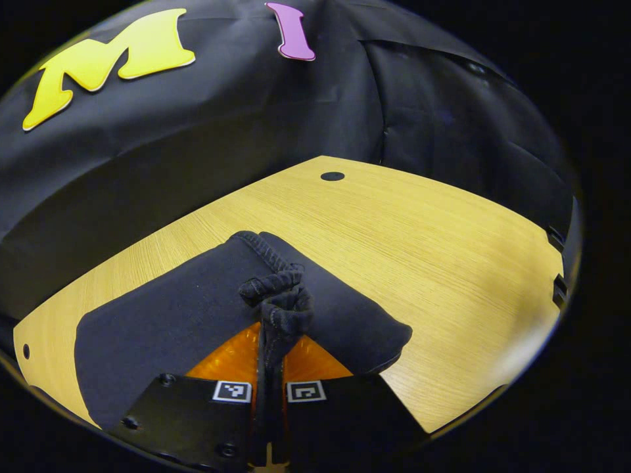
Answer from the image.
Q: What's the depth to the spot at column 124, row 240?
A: I'd say 253mm.
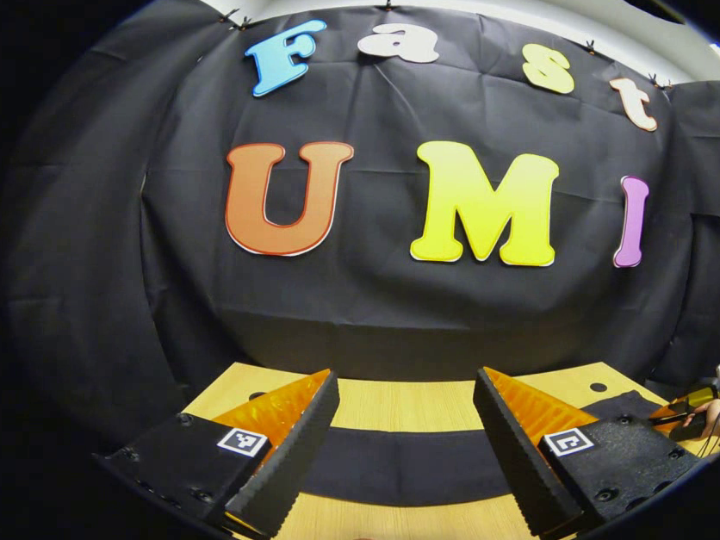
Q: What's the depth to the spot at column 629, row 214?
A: I'd say 442mm.
